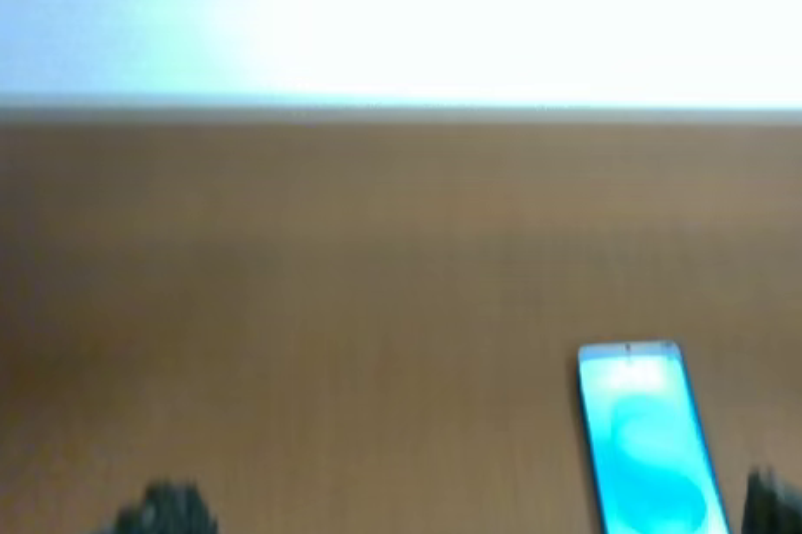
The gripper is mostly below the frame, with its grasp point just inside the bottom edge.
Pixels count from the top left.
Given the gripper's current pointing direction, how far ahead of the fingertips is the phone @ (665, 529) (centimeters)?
I'd say 17.1 centimeters.
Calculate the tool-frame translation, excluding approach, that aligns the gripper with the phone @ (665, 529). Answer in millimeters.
The sideways and vertical offset from the gripper's axis to the phone @ (665, 529) is 110 millimeters to the right and 188 millimeters down.
